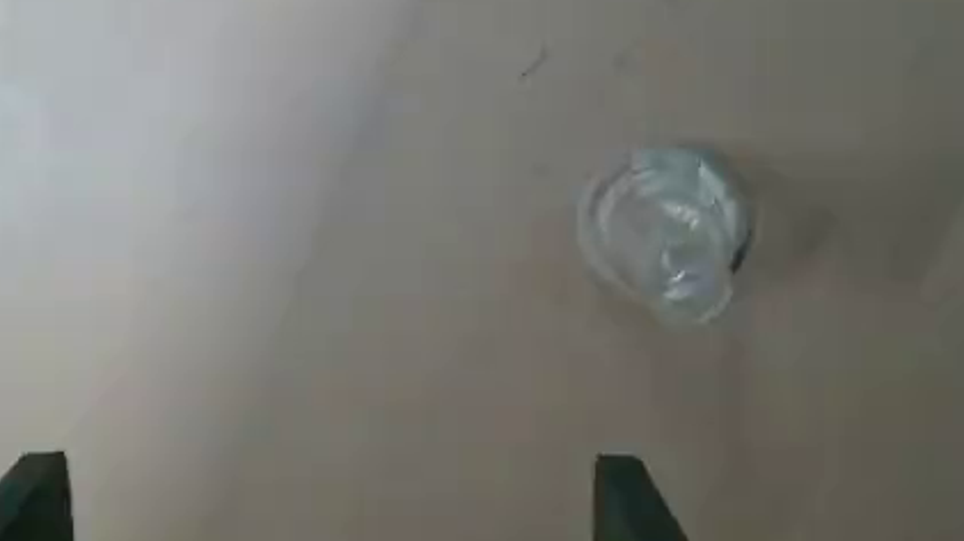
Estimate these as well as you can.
How far laterally do the gripper fingers have to travel to be aligned with the flask?
A) right: 6.4 in B) left: 6.4 in
-> A) right: 6.4 in
Given the gripper's current pointing direction, how far ahead of the fingertips is the flask?
A) 6.7 in B) 13.4 in
-> B) 13.4 in
